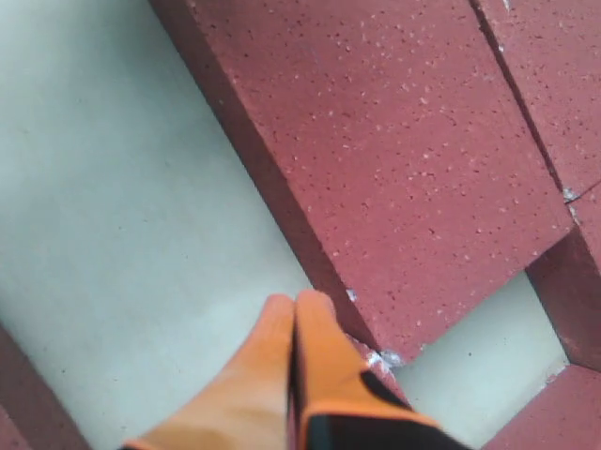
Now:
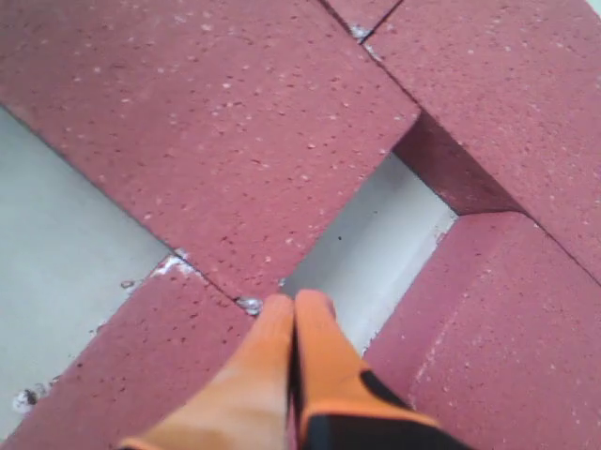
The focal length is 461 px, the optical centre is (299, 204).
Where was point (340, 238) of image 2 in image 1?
[470, 354]
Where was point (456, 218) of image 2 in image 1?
[568, 365]
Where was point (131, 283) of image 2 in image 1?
hidden
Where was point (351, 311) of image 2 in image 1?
[460, 425]
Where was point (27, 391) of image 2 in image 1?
hidden
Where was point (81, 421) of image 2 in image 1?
out of view
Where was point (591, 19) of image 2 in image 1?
out of view
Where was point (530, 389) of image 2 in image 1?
out of view
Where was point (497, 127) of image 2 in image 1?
out of view
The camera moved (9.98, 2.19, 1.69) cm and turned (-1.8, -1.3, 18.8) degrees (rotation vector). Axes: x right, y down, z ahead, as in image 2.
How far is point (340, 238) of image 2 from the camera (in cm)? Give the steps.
Match in image 1: (470, 354)
Lens distortion: small
With the camera's turn undone = (470, 354) rotated by (1.8, 1.3, -18.8) degrees = (518, 275)
Disparity in x = 518 - 340 = 178 px
Pixels from centre = 518 - 299 = 219 px
Depth = (focal length · move right - pixels from centre · move ahead) / disparity = (461 · 9.98 - 219 · 1.69) / 178 = (4600.78 - 370.11) / 178 = 4230.67 / 178 = 23.8 cm
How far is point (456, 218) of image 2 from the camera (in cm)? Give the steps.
Match in image 1: (568, 365)
Lens distortion: small
With the camera's turn undone = (568, 365) rotated by (1.8, 1.3, -18.8) degrees = (616, 254)
Disparity in x = 616 - 456 = 160 px
Pixels from centre = 616 - 299 = 317 px
Depth = (focal length · move right - pixels from centre · move ahead) / disparity = (461 · 9.98 - 317 · 1.69) / 160 = (4600.78 - 535.73) / 160 = 4065.05 / 160 = 25.4 cm
